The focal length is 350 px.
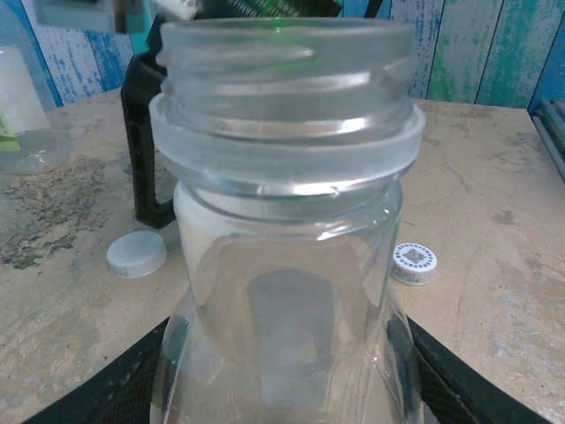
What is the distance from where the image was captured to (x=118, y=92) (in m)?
0.636

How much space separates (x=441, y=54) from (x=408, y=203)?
0.402 metres

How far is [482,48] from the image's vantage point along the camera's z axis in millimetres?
547

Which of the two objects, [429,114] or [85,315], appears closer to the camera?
[85,315]

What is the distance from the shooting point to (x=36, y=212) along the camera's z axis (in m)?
0.305

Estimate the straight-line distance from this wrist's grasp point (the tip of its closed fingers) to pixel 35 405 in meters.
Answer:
0.150

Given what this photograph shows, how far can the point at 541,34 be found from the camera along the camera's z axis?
0.511 metres

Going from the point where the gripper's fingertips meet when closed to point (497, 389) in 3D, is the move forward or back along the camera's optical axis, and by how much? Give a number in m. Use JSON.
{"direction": "back", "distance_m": 0.036}

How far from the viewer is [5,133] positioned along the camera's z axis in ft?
1.097

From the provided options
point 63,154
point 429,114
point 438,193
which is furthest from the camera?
point 429,114

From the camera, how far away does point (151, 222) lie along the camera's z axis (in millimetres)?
189

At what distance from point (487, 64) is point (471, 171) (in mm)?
317

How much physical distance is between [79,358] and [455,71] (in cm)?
64.5

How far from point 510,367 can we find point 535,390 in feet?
0.044

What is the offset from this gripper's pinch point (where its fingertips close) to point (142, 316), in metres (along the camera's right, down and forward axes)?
(-0.086, 0.030, 0.111)

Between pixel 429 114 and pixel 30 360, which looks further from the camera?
pixel 429 114

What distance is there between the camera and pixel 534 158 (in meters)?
0.376

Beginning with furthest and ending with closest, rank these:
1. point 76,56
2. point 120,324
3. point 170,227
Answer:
1. point 76,56
2. point 170,227
3. point 120,324

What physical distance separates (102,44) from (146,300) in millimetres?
615

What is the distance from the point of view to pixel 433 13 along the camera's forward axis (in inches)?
21.54

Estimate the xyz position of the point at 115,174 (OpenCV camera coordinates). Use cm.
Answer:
(-17.9, -4.0, 36.3)

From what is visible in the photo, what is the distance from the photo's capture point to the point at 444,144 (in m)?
0.411

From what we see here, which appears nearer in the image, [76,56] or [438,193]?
[438,193]

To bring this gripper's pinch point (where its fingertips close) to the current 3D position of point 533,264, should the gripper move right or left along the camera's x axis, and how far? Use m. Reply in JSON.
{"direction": "right", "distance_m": 0.173}

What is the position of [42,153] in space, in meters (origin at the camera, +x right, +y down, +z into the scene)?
(-0.258, -0.063, 0.365)

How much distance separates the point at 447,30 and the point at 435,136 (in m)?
0.243

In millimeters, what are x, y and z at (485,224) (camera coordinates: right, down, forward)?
(163, 10, 276)
